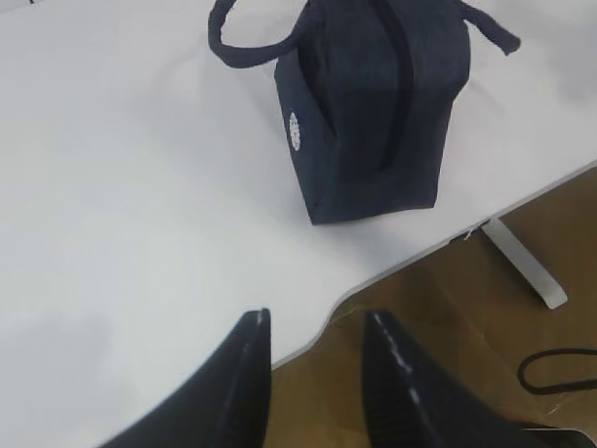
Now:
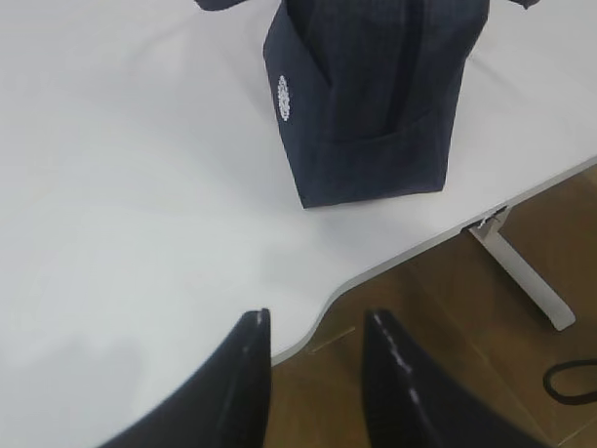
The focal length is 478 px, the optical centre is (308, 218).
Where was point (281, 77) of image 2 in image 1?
[292, 113]
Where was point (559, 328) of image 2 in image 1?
[551, 307]
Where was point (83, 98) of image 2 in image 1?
[115, 119]
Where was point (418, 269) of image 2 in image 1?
hidden
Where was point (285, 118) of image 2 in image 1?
[296, 148]
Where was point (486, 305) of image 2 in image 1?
[483, 286]
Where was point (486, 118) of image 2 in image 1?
[475, 137]
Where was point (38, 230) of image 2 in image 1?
[87, 245]
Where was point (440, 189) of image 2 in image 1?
[432, 206]
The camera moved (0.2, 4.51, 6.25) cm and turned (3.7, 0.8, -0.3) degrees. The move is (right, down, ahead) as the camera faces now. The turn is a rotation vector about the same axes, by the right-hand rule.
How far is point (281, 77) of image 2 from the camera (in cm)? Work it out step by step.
Same point in image 1: (292, 113)
Lens distortion: small
Without the rotation = (292, 113) rotated by (-3.7, -0.8, 0.3) degrees = (286, 145)
Parallax in y = 145 − 77 = 68 px
Pixels from centre = 145 − 218 = -73 px
Depth = (focal length × move down − pixels from centre × move ahead) ÷ parallax = (478 × 4.51 − (-73) × 6.25) ÷ 68 = (2155.78 − (-456.25)) ÷ 68 = 2612.03 ÷ 68 = 38.4 cm
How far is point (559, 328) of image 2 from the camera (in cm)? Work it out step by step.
Same point in image 1: (551, 307)
Lens distortion: small
Without the rotation = (551, 307) rotated by (-3.7, -0.8, 0.3) degrees = (546, 340)
Parallax in x = 546 − 559 = -13 px
Pixels from centre = 546 − 308 = 238 px
Depth = (focal length × move right − pixels from centre × move ahead) ÷ parallax = (478 × 0.2 − 238 × 6.25) ÷ (-13) = (95.6 − 1487.5) ÷ (-13) = -1391.9 ÷ (-13) = 107.1 cm
